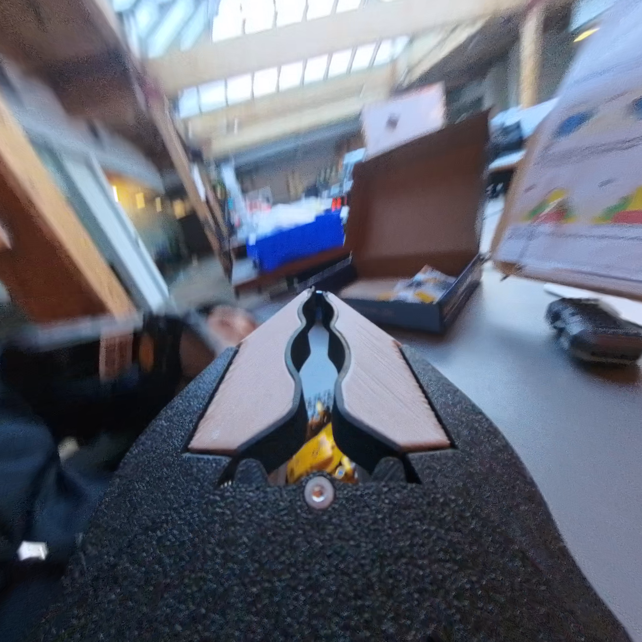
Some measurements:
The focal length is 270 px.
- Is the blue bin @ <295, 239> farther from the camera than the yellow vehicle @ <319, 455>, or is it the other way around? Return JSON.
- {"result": "blue bin"}
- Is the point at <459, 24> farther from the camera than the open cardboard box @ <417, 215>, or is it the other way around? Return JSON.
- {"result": "point at <459, 24>"}
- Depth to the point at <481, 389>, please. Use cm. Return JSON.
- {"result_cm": 31.2}
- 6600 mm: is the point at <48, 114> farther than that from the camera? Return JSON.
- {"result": false}
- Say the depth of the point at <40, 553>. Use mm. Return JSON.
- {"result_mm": 219}
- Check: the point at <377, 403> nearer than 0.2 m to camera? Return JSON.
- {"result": true}
